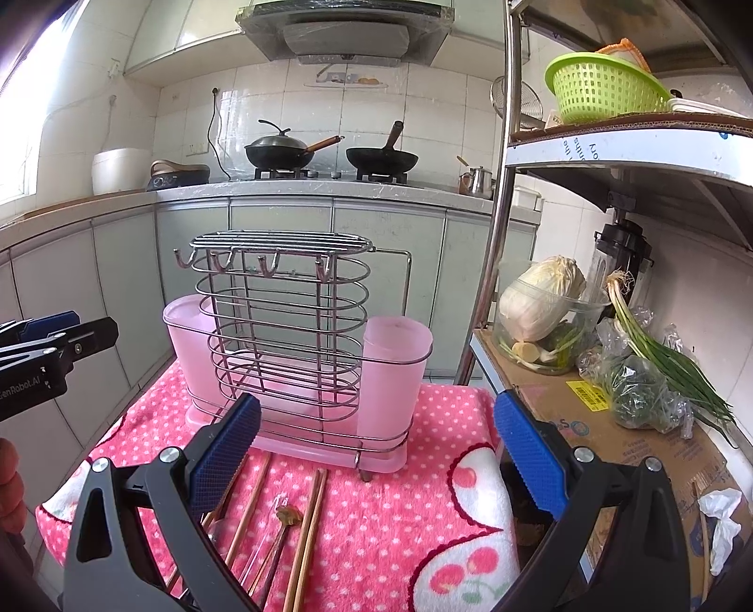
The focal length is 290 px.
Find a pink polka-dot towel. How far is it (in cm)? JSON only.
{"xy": [422, 538], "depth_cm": 20.9}
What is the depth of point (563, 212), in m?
0.807
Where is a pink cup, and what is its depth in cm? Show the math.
Pixel: (390, 387)
Endpoints: (361, 380), (420, 385)
Apparent span = sqrt((420 - 361)**2 + (385 - 380)**2) = 59 px
Real span ~ 5.1 cm
Distance from the camera = focal length * real span / apparent span = 290 * 5.1 / 59 = 25.1 cm
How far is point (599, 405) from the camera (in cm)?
34.7
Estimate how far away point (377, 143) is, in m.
1.334
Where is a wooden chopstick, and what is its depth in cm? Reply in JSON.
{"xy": [301, 543], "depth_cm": 19.3}
